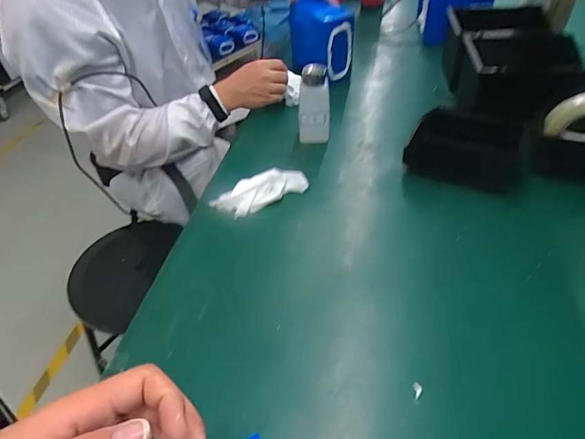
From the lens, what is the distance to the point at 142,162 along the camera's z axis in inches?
31.37

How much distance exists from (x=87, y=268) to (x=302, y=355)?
70.0 cm

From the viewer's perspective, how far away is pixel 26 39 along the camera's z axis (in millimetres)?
662

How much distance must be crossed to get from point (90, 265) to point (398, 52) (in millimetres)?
901

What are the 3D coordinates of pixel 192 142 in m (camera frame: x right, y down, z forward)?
(-0.199, -0.153, 0.811)

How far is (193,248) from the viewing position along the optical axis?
58.4 centimetres

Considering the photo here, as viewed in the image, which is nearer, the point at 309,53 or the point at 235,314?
the point at 235,314

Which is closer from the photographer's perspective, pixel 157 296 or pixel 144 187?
pixel 157 296

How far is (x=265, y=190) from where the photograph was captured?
0.644 meters

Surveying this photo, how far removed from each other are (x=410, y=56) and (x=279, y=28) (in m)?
0.773

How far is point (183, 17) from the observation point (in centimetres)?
91.0

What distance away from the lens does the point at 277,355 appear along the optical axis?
0.464 meters

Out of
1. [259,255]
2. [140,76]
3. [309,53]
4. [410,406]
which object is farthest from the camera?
[309,53]

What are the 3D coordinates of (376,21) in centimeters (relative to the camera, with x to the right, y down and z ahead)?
(24.4, -57.1, 118.2)

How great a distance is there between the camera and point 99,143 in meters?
0.749

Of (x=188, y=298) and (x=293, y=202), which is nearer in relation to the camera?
(x=188, y=298)

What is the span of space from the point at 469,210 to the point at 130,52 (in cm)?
63.1

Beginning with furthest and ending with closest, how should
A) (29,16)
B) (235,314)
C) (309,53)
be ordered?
(309,53) → (29,16) → (235,314)

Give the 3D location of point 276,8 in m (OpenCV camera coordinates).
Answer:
(-0.056, -0.741, 1.437)

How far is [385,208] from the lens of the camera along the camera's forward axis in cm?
62.5

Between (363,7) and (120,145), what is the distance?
2.837ft

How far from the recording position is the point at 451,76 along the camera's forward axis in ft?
2.745

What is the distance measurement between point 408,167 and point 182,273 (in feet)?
1.267
